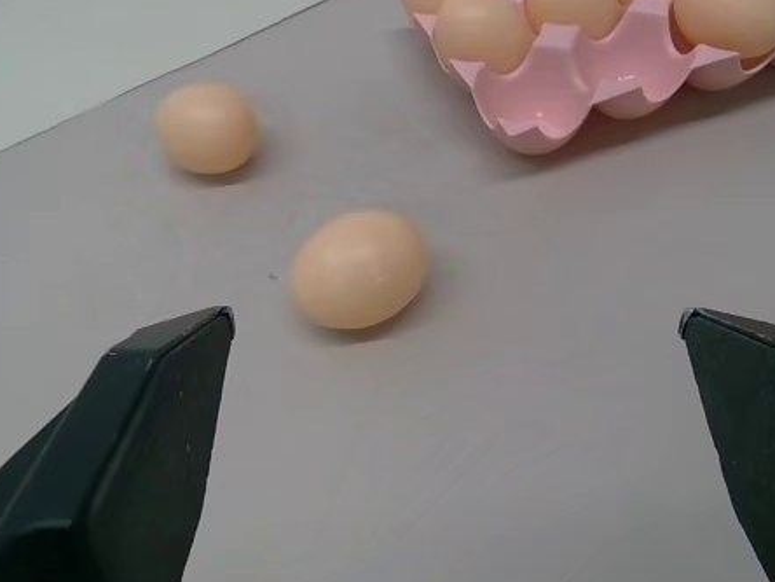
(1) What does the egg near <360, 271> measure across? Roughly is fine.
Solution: About 5 centimeters
